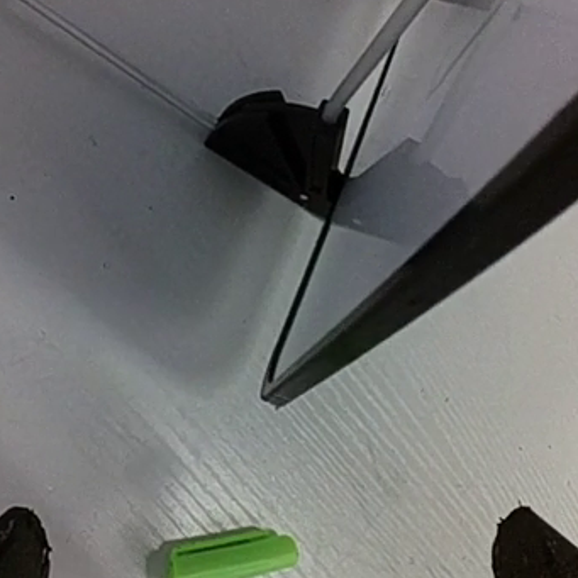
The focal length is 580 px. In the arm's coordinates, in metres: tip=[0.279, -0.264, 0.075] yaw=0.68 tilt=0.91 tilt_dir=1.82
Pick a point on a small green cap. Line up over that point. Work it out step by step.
Small green cap: pixel (229, 560)
Where the gripper would land: (153, 504)
Offset right in the image ≈ 0.022 m
Offset up in the image ≈ -0.016 m
Image right, in the arm's axes = (cos(yaw), sin(yaw)) = (cos(0.68), sin(0.68)) = (0.778, 0.629)
Image up, in the arm's axes = (-sin(yaw), cos(yaw)) = (-0.629, 0.778)
Move = offset right * image right + offset up * image up = 0.022 * (0.778, 0.629) + (-0.016) * (-0.629, 0.778) = (0.027, 0.001) m
Target = tip + move = (0.279, -0.264) + (0.027, 0.001) = (0.306, -0.263) m
Distance to move = sqrt(0.027^2 + 0.001^2) = 0.027 m
Already lined up (within 0.02 m)? 0.027 >= 0.02, so no
